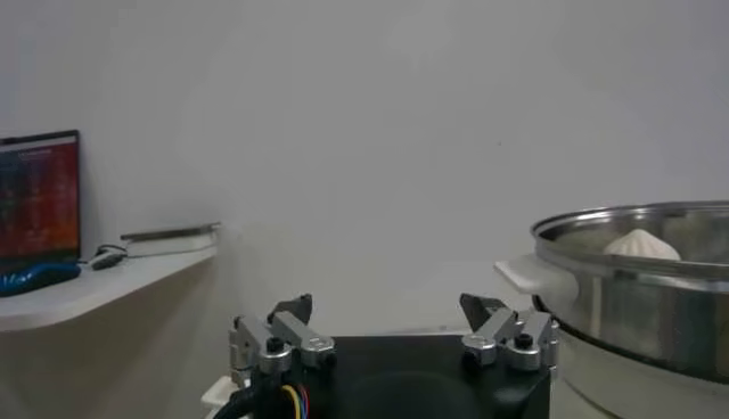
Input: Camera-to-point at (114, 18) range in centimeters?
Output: Approximately 66.7 cm.
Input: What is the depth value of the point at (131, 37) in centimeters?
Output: Approximately 66.8 cm.
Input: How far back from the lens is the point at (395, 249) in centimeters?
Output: Approximately 68.4 cm.
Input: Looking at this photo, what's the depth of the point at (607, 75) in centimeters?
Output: Approximately 63.0 cm.
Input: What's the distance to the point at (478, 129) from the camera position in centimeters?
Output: Approximately 65.2 cm.
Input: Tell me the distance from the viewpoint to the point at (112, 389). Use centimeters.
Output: Approximately 74.2 cm.
